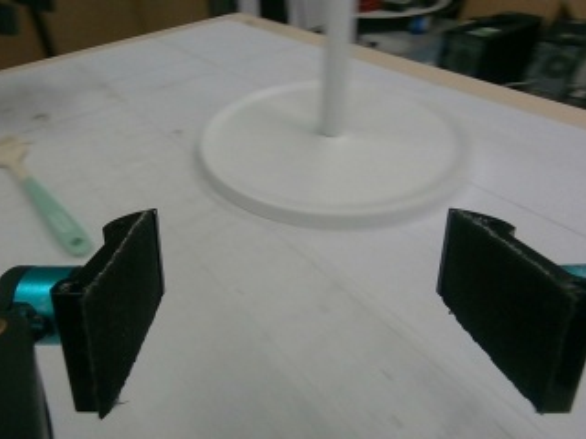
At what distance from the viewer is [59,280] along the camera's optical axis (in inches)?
2.72

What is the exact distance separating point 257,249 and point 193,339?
66 millimetres

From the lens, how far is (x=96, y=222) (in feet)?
0.82

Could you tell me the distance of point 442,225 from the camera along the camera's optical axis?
24.6cm

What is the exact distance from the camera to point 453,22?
8.444 feet

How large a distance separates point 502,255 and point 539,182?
0.23m

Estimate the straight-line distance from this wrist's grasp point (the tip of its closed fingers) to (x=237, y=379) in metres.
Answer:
0.09

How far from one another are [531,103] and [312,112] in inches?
7.90

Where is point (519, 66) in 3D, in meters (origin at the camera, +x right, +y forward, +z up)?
(0.853, 1.575, 0.580)

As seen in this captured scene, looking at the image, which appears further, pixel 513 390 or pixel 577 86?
pixel 577 86

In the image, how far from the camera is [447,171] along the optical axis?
27.3 centimetres

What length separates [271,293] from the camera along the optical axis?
207mm

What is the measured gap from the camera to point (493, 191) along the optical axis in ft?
0.90

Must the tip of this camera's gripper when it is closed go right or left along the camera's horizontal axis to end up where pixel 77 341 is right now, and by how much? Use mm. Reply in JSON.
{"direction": "left", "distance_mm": 35}

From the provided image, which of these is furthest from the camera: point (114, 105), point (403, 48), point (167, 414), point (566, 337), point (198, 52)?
point (403, 48)

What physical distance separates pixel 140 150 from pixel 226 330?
0.641ft

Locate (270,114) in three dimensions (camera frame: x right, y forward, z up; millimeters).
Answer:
(-20, 343, 91)

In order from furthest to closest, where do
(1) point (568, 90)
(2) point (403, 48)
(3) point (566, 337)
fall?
(2) point (403, 48) → (1) point (568, 90) → (3) point (566, 337)

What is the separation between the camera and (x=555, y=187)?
27.4cm

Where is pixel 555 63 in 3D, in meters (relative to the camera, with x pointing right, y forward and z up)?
(0.895, 1.432, 0.536)

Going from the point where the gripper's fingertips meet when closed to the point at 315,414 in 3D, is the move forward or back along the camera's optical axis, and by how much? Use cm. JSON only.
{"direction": "forward", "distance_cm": 4.7}

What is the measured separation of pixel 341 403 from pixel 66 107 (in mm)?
392

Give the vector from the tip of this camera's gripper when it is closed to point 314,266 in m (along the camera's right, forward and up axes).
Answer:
(0.012, 0.109, -0.019)

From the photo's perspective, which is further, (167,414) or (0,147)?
(0,147)

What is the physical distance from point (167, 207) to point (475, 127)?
0.838 feet

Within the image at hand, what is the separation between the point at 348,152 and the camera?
292 mm

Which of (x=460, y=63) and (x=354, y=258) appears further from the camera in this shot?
(x=460, y=63)
